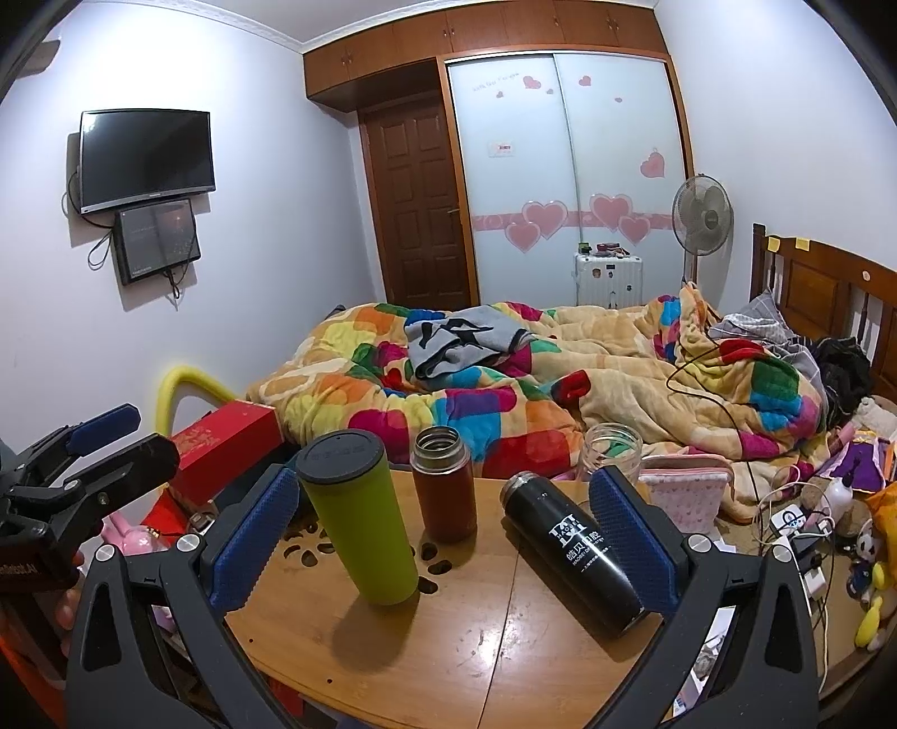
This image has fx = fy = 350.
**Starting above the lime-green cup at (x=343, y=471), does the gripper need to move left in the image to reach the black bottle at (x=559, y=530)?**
no

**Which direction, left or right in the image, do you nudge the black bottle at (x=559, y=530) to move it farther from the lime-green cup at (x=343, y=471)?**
right

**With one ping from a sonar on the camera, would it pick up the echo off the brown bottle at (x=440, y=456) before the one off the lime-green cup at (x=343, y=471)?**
no

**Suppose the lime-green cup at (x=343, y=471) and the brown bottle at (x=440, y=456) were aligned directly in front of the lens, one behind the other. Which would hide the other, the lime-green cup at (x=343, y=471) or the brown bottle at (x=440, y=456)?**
the lime-green cup

